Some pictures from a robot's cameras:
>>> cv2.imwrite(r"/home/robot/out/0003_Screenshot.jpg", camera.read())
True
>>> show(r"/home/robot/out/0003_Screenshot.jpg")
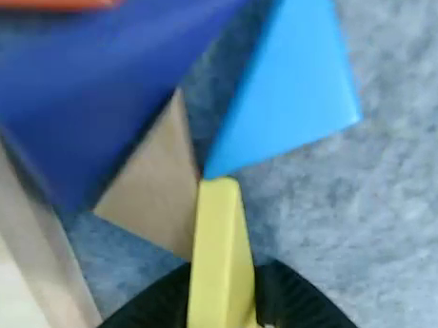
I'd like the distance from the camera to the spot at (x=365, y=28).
0.084 m
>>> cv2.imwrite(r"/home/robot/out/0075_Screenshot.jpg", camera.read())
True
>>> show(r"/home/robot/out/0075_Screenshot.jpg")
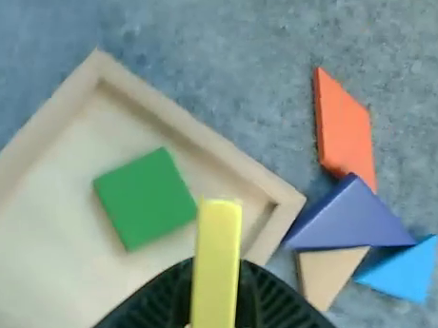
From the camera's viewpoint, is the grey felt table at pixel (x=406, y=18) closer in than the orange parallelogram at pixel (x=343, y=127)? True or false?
False
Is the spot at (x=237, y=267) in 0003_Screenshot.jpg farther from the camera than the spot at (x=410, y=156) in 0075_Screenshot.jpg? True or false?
False
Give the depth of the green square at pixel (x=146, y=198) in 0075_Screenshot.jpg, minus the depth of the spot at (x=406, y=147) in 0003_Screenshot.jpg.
0.090 m
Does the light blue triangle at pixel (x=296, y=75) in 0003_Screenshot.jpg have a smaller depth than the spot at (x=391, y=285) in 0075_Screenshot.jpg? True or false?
True
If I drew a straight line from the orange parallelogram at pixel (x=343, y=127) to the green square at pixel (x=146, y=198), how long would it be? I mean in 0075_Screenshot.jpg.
0.100 m
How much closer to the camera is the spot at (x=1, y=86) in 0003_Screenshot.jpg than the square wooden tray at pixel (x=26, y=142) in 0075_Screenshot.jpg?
0.117 m
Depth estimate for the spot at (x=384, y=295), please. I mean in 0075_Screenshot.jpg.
0.195 m
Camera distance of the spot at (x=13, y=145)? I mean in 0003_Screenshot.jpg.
0.081 m
